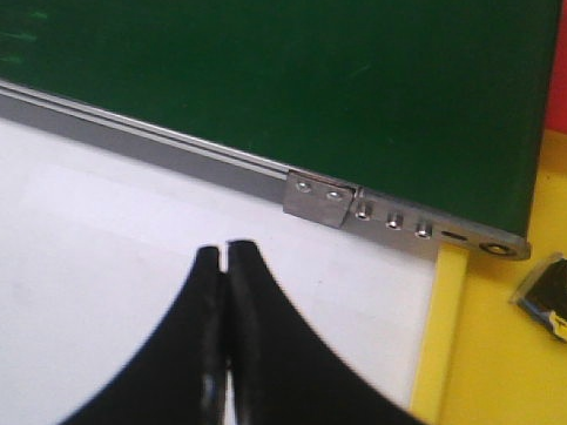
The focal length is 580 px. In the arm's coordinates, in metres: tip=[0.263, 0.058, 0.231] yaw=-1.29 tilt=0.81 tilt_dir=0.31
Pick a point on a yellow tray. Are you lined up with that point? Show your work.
Yellow tray: at (492, 369)
Going straight down, the gripper lands at: (249, 357)
Gap right in the image ≈ 0.124 m
Gap up in the image ≈ -0.003 m
Image right, in the arm's axes = (cos(yaw), sin(yaw)) = (cos(-1.29), sin(-1.29)) = (0.277, -0.961)
Image up, in the arm's axes = (-sin(yaw), cos(yaw)) = (0.961, 0.277)
Move = gap right × image right + gap up × image up = 0.124 × (0.277, -0.961) + (-0.003) × (0.961, 0.277) = (0.031, -0.120) m
Target = tip + move = (0.263, 0.058) + (0.031, -0.120) = (0.294, -0.062) m
Length of the move = √(0.031² + (-0.120)²) = 0.124 m
Lined up (within 0.02 m)? 0.124 ≥ 0.02, so no
